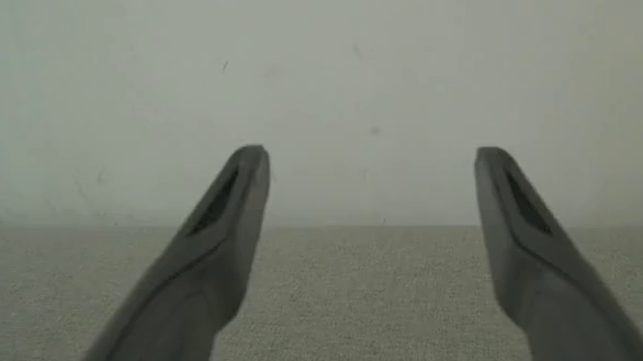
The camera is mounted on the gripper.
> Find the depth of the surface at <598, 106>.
Maybe 19.0 in.
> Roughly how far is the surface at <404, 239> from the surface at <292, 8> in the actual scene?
About 9.6 in apart.
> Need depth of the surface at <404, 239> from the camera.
It's roughly 17.7 in from the lens.
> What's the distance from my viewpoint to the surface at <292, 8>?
It's roughly 20.3 in from the lens.
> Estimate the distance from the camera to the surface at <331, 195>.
Approximately 24.1 in.
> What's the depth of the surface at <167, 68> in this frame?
Looks like 23.2 in.
